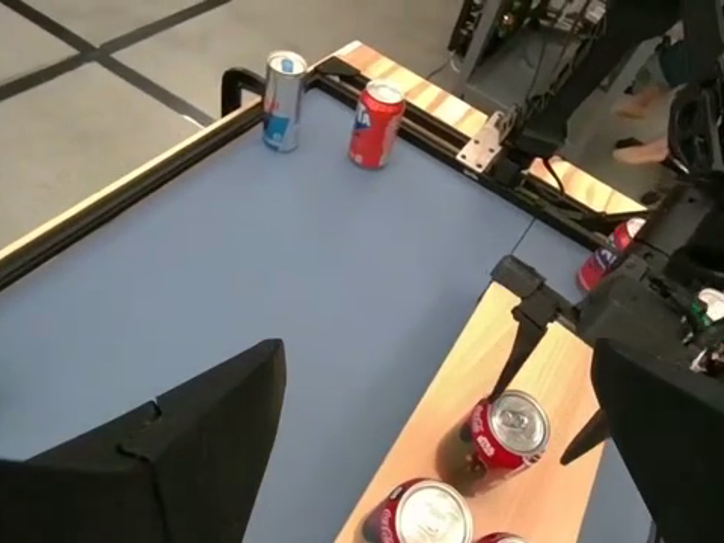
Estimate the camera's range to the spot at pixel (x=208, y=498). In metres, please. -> About 0.074 metres
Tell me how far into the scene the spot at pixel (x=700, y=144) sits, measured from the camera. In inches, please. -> About 12.1 inches
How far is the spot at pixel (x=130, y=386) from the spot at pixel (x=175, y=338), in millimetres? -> About 66 millimetres
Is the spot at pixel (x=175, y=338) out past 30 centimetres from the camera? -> Yep
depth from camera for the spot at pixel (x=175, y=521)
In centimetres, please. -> About 6.6 centimetres
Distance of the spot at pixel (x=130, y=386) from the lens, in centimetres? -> About 49.9 centimetres
